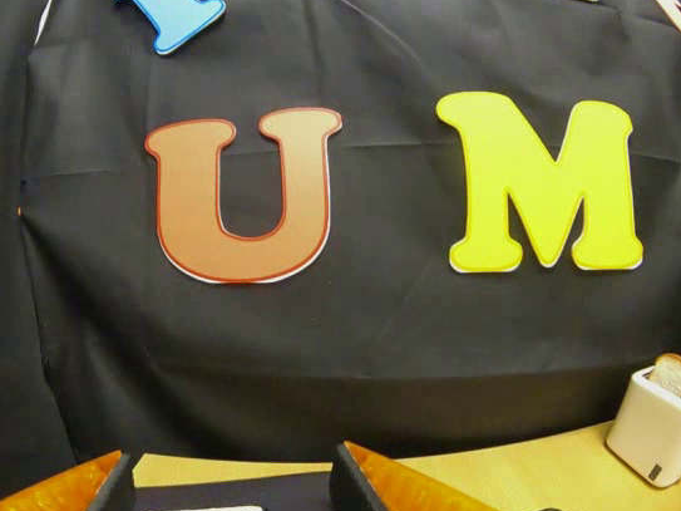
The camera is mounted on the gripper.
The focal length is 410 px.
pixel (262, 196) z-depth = 576 mm
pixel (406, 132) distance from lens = 553 mm
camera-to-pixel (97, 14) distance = 596 mm
